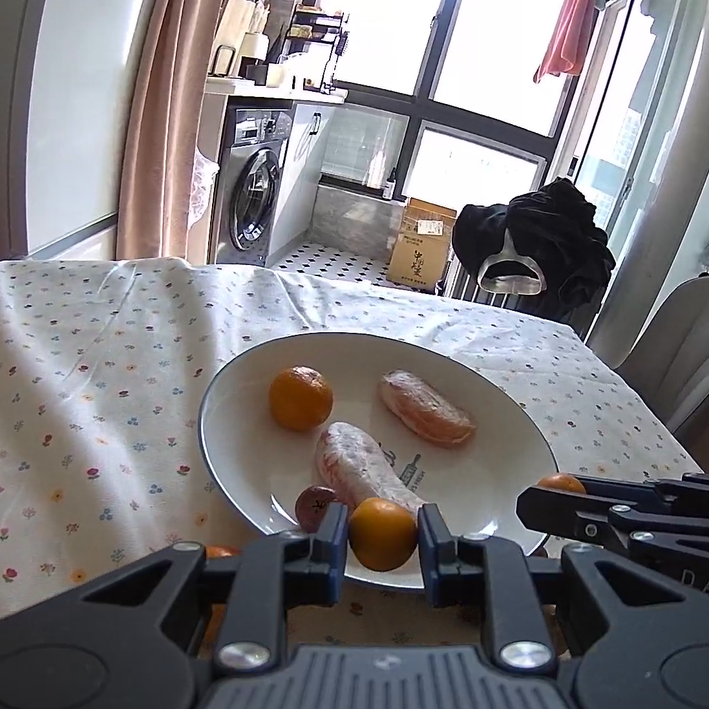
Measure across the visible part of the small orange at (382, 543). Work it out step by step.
Physical size ≈ 2.1 cm
Endpoints: (382, 499), (382, 572)
Size in pixels = 572 − 499 = 73 px
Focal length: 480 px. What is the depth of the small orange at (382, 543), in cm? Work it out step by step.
Depth = focal length × physical size / size in pixels = 480 × 2.1 / 73 = 13.8 cm
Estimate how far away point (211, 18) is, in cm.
86.7
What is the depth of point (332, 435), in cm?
27.2
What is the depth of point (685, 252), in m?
1.13
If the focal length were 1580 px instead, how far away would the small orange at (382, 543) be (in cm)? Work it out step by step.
Depth = focal length × physical size / size in pixels = 1580 × 2.1 / 73 = 45.5 cm
